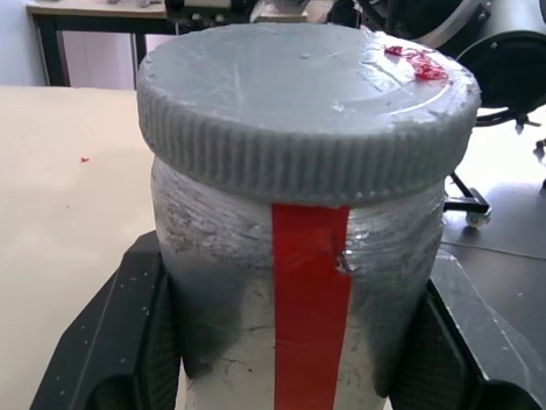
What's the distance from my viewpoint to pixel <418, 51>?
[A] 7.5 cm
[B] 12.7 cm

A

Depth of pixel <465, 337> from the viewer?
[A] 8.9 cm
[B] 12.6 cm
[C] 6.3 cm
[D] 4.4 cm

C

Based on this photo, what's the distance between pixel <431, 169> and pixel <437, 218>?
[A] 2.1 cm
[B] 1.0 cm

B

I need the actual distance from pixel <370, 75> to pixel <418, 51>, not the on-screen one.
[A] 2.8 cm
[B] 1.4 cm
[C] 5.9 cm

B

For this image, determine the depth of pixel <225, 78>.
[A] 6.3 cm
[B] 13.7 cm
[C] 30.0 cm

A

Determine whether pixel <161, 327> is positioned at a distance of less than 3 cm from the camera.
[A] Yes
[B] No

B

